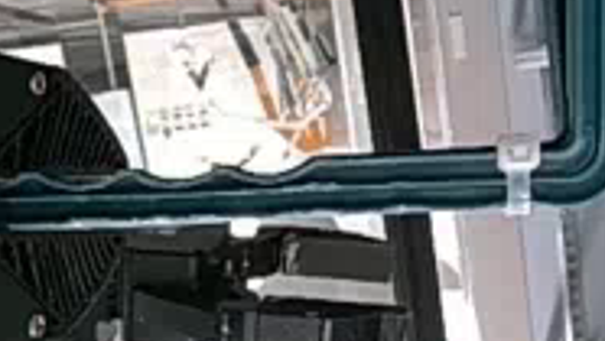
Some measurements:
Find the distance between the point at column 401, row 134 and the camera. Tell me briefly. Around 0.621 m.
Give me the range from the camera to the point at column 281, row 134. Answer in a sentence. The point at column 281, row 134 sits about 0.702 m away.
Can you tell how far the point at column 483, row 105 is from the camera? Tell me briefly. About 0.631 m from the camera.
